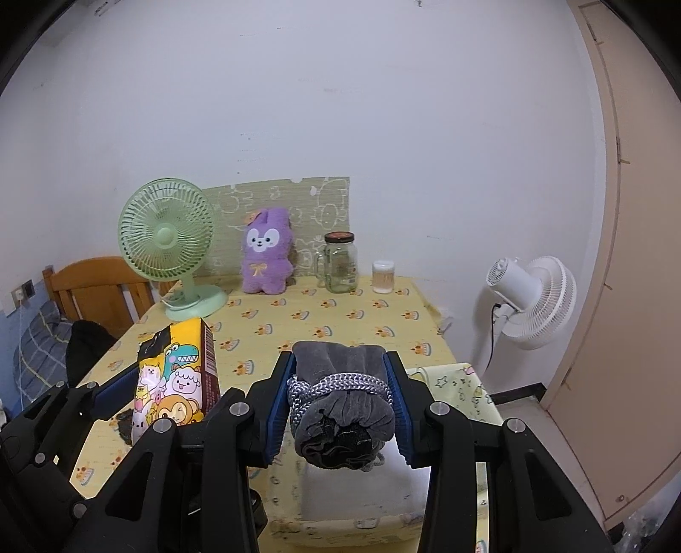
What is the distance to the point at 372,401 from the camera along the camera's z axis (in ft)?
0.273

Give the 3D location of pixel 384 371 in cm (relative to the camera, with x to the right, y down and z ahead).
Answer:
(1.9, 3.2, 10.4)

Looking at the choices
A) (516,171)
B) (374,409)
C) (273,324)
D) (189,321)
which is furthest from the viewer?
(516,171)

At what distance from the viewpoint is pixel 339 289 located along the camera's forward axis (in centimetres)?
65.0

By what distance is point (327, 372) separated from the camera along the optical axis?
0.316ft

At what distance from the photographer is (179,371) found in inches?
4.35

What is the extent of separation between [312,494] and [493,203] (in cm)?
82.5

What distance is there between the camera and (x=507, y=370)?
3.128ft

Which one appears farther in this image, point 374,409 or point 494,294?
point 494,294

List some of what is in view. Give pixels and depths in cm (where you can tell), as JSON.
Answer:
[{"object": "purple plush toy", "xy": [266, 255], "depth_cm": 62.2}, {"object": "white floor fan", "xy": [536, 297], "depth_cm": 57.1}, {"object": "glass jar", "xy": [340, 264]}, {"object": "green desk fan", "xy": [168, 238], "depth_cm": 41.9}]

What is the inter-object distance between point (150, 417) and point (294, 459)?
0.446ft

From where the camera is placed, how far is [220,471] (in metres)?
0.049

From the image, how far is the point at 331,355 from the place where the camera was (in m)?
0.108

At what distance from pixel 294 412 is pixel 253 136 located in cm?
71.5

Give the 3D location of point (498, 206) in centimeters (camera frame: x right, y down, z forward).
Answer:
(49.1, -26.5, 66.7)

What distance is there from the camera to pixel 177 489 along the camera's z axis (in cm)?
4.7

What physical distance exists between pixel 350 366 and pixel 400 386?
2.2cm

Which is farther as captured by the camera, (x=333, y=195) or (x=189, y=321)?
(x=333, y=195)
